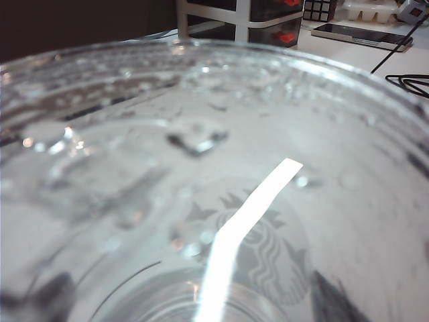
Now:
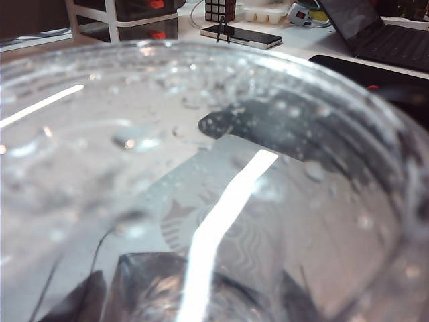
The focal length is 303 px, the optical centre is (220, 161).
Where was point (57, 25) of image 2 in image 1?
[167, 26]
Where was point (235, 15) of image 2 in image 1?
[335, 13]
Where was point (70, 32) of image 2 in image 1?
[176, 35]
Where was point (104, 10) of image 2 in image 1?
[234, 9]
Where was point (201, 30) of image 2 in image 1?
[312, 30]
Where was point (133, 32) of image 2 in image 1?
[264, 33]
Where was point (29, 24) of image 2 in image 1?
[139, 25]
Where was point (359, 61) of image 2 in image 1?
out of view
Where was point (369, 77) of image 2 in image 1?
out of view
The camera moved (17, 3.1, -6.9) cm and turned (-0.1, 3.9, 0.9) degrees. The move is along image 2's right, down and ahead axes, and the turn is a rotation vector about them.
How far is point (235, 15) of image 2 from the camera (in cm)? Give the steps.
In image 1: (335, 13)
Lens distortion: small
With the camera's turn undone = (335, 13) rotated by (0.1, -3.9, -0.9) degrees = (310, 14)
Parallax in x = 310 - 235 = 75 px
Pixels from centre = 310 - 220 = 90 px
Depth = (focal length * move right - pixels from centre * move ahead) / parallax = (303 * 17 - 90 * (-6.9)) / 75 = (5151 - (-621)) / 75 = 5772 / 75 = 77.0 cm
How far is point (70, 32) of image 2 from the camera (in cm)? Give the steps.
In image 1: (176, 35)
Lens distortion: small
With the camera's turn undone = (176, 35) rotated by (0.1, -3.9, -0.9) degrees = (153, 34)
Parallax in x = 153 - 70 = 83 px
Pixels from centre = 153 - 220 = -67 px
Depth = (focal length * move right - pixels from centre * move ahead) / parallax = (303 * 17 - (-67) * (-6.9)) / 83 = (5151 - 462.3) / 83 = 4688.7 / 83 = 56.5 cm
